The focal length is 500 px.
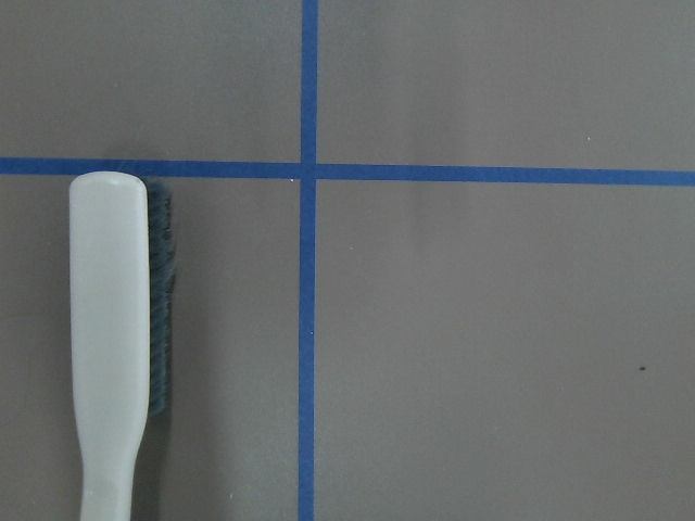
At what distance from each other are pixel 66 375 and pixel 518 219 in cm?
30.0

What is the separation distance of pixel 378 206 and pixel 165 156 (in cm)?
13.4

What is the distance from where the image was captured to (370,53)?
0.315 metres

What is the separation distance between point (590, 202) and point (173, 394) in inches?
11.68

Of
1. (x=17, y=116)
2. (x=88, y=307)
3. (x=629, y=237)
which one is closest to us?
(x=88, y=307)

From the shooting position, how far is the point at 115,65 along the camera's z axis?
11.83 inches

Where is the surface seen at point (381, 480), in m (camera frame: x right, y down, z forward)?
(0.021, 0.144, 0.327)

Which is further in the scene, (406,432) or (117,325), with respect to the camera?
(406,432)

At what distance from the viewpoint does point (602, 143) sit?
13.08 inches

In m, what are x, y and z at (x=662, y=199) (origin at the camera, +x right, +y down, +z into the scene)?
(0.212, -0.040, 0.338)

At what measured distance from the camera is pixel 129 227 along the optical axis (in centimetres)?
25.6

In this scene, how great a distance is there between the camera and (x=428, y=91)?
31.9 centimetres

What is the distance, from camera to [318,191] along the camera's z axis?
316mm

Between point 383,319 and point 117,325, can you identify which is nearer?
point 117,325

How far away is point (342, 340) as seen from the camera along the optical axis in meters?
0.321

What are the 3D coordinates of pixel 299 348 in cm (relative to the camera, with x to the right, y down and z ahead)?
(-3.2, 5.7, 31.9)

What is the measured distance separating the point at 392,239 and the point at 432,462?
0.150 metres

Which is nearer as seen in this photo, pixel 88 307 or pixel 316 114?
pixel 88 307

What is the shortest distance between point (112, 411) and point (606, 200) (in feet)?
1.067

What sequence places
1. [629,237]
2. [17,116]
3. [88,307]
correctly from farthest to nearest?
[629,237]
[17,116]
[88,307]

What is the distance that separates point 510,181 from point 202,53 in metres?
0.209

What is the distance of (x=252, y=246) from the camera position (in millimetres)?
313

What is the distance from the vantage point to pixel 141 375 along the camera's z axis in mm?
262
